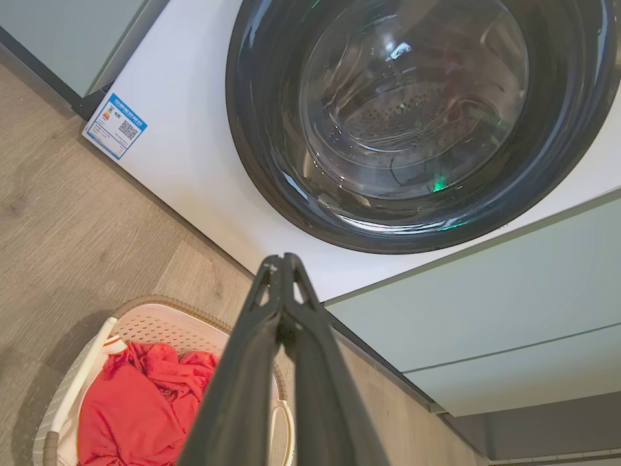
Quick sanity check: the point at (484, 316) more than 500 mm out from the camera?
Yes
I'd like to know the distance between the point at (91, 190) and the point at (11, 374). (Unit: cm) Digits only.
30.5
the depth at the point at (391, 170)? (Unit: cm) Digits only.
51.9
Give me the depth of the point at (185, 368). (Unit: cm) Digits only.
45.3
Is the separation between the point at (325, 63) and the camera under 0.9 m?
Yes
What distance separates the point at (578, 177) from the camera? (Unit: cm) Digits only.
48.2
